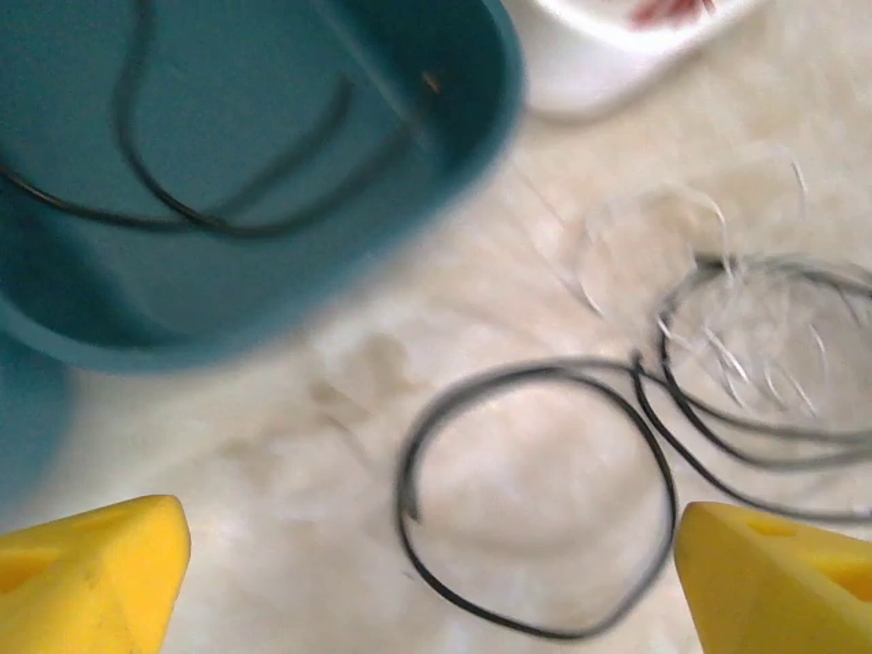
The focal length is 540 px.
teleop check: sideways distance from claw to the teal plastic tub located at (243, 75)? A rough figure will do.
Left 7 centimetres

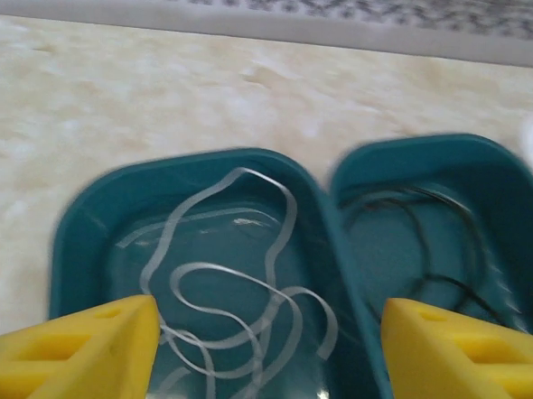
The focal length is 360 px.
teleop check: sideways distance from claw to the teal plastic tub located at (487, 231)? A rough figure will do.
Right 18 centimetres

